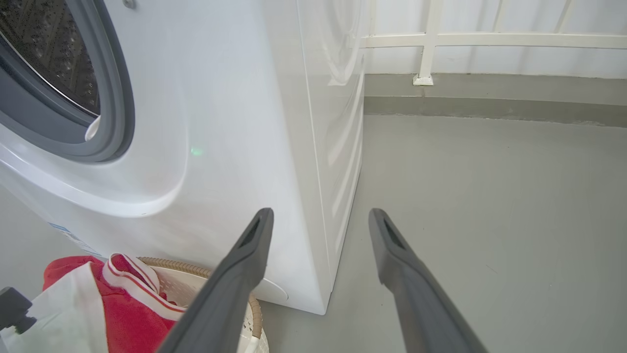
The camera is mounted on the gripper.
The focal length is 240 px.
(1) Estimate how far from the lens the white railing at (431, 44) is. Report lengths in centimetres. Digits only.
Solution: 90.2
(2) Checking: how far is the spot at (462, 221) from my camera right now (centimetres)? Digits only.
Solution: 56.6
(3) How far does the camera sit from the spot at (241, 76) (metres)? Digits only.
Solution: 0.147
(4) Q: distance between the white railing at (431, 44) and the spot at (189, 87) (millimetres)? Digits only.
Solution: 1047
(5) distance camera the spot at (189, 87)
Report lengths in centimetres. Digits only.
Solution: 16.3
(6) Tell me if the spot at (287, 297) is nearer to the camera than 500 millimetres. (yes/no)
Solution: Yes.
